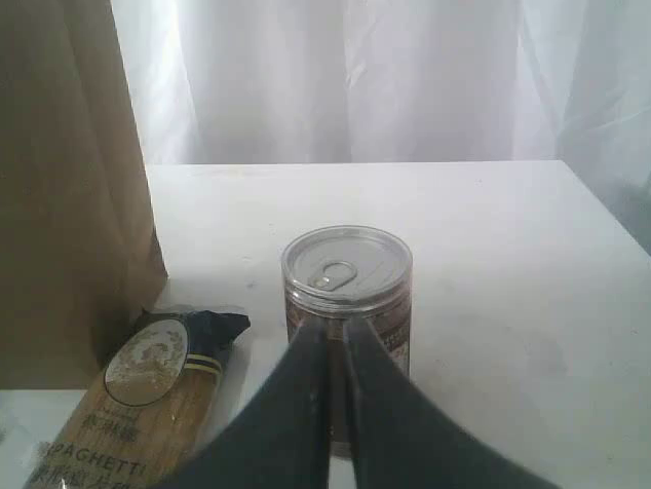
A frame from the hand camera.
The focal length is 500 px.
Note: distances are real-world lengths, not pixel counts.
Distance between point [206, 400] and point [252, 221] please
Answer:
Estimated: 11.4 in.
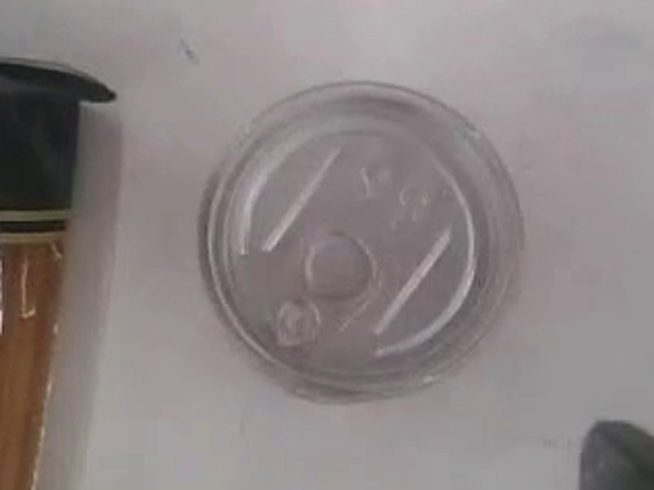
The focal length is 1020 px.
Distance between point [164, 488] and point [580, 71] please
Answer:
Estimated: 8.1 in.
